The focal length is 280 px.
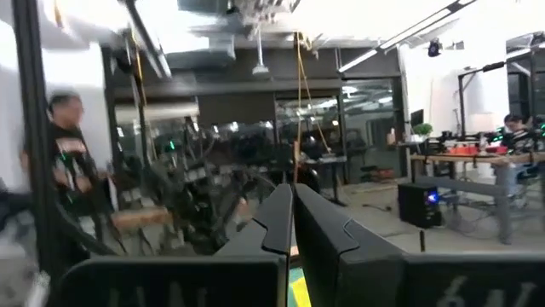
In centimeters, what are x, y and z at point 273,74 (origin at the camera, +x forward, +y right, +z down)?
(372.5, 3.7, -105.7)

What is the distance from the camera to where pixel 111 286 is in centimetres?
3.4

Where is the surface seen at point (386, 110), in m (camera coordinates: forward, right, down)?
(4.083, 1.695, -0.636)

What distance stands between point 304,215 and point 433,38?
4.548 meters

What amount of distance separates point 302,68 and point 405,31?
148.0cm

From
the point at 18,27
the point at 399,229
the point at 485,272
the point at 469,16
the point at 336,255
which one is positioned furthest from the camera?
the point at 469,16

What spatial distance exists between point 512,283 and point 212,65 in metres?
3.724

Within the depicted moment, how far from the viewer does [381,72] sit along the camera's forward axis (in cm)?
410.4

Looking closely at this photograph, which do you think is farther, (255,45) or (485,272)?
(255,45)

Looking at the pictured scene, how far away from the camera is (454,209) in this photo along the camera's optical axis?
2842 mm

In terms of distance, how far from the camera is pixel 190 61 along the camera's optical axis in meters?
3.425

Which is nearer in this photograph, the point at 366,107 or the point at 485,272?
the point at 485,272

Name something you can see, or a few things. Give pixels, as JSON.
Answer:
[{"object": "yellow basket", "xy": [297, 292]}, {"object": "person", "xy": [68, 140]}]

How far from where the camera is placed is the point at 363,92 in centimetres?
404.6

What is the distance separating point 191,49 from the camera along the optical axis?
3410 millimetres

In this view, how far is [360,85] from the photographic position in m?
4.042

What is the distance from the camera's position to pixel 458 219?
2.662m

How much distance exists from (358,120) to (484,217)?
1.919 m
